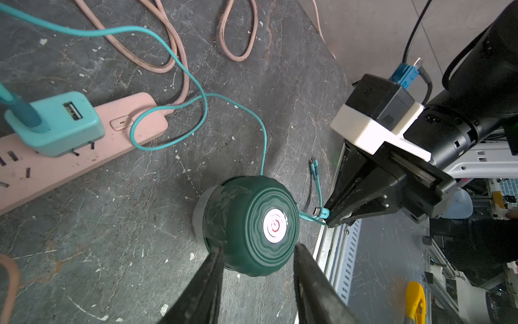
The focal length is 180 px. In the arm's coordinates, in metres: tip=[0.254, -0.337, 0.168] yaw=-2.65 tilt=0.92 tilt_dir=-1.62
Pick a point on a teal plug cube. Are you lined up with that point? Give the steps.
Teal plug cube: at (55, 123)
Spot straight below the gripper: (209, 240)
Gap right in the picture ≈ -0.108 m
Gap up in the picture ≈ 0.075 m
Picture right, in the arm's axes = (cos(yaw), sin(yaw)) = (cos(-2.65), sin(-2.65)) = (-0.882, -0.472)
Picture up, in the arm's axes = (-sin(yaw), cos(yaw)) = (0.472, -0.882)
Move = gap right · picture right + gap up · picture up = -0.108 · (-0.882, -0.472) + 0.075 · (0.472, -0.882) = (0.131, -0.015) m
New position = tip + move = (0.254, -0.337) + (0.131, -0.015) = (0.385, -0.352) m
Length of the move = √(0.131² + (-0.015)²) = 0.132 m
Lined up (within 0.02 m)? 0.132 ≥ 0.02, so no
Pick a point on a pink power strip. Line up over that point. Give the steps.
Pink power strip: at (84, 157)
Spot straight below the gripper: (209, 240)
Gap right in the picture ≈ -0.099 m
Gap up in the picture ≈ 0.065 m
Picture right, in the arm's axes = (cos(yaw), sin(yaw)) = (cos(-2.65), sin(-2.65)) = (-0.882, -0.472)
Picture up, in the arm's axes = (-sin(yaw), cos(yaw)) = (0.472, -0.882)
Move = gap right · picture right + gap up · picture up = -0.099 · (-0.882, -0.472) + 0.065 · (0.472, -0.882) = (0.118, -0.011) m
New position = tip + move = (0.254, -0.337) + (0.118, -0.011) = (0.372, -0.348) m
Length of the move = √(0.118² + (-0.011)²) = 0.119 m
Lined up already (within 0.02 m)? 0.119 ≥ 0.02, so no
